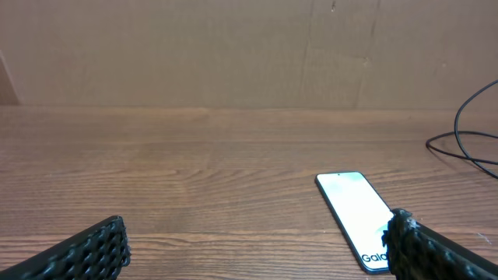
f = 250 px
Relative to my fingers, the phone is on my right.
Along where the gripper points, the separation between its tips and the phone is 19 centimetres.
